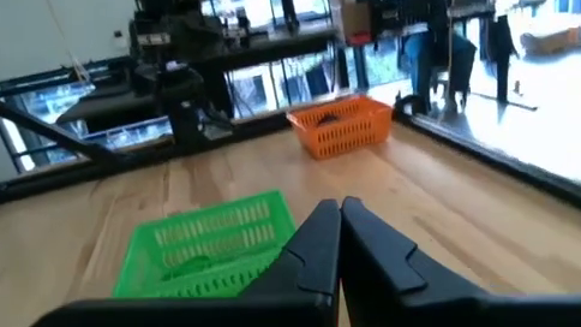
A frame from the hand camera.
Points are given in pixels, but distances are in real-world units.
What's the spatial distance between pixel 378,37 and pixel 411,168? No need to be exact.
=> 2.0 meters
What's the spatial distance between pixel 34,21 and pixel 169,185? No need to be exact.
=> 2.9 meters
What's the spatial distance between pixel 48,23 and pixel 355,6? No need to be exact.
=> 2.2 meters
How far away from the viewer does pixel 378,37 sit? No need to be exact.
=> 2.4 meters
